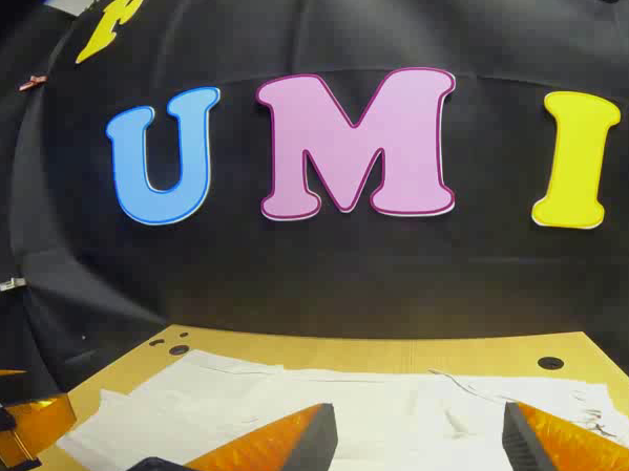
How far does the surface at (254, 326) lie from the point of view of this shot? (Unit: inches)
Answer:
29 inches
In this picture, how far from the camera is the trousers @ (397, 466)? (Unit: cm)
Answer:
32 centimeters
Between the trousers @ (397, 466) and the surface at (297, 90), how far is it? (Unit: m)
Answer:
0.65 meters
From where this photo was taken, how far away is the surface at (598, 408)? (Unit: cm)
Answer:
31 centimeters
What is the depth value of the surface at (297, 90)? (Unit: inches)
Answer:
21 inches
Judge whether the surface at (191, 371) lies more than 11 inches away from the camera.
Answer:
yes
